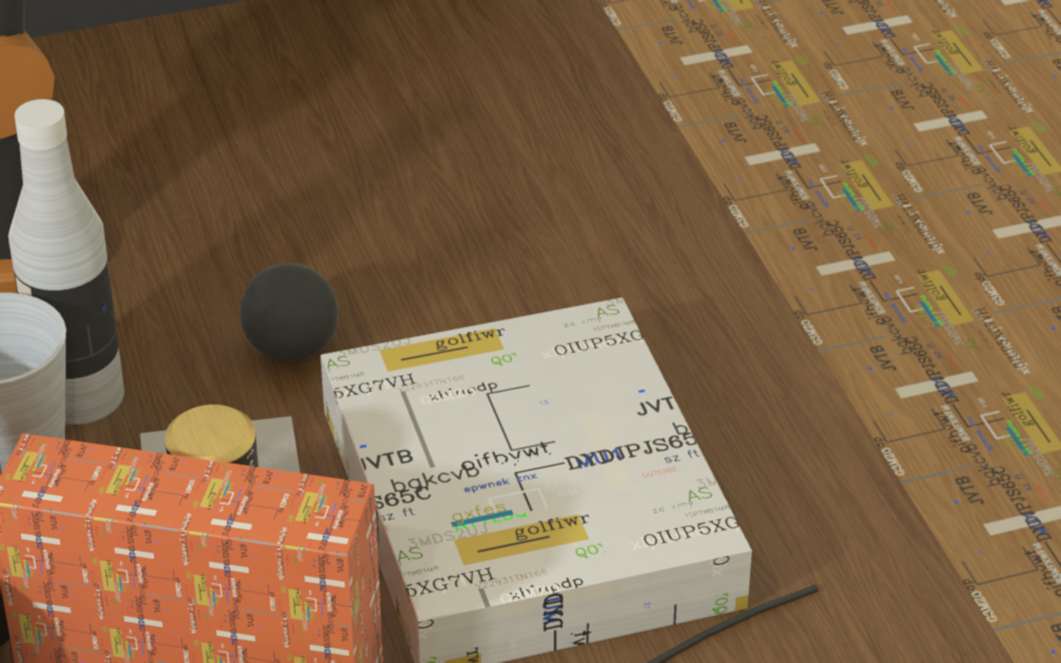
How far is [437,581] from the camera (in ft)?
5.269

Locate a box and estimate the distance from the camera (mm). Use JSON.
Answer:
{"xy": [533, 486], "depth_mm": 1669}

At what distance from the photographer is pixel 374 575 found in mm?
1559

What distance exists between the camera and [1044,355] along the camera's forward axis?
316.0cm

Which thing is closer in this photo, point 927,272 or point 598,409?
point 598,409

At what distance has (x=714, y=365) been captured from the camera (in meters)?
1.835

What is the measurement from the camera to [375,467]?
1.681 meters

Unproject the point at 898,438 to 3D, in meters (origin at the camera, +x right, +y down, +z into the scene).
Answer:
(0.416, 0.121, 3.049)

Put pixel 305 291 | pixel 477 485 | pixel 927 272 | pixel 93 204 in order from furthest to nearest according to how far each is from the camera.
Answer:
pixel 927 272 → pixel 93 204 → pixel 305 291 → pixel 477 485

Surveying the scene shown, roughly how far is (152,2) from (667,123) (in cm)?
43.1

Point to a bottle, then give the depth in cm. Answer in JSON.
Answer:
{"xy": [65, 262], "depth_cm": 170.2}

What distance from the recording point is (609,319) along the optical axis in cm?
179.2

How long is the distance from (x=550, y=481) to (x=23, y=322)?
35.3cm

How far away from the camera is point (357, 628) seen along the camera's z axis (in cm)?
153.2

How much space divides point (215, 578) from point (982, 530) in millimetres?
1573

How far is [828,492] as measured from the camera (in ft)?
5.707

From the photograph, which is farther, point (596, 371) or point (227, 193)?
point (227, 193)

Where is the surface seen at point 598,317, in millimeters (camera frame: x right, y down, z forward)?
(45, -9, 1793)

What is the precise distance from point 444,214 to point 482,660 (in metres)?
0.447
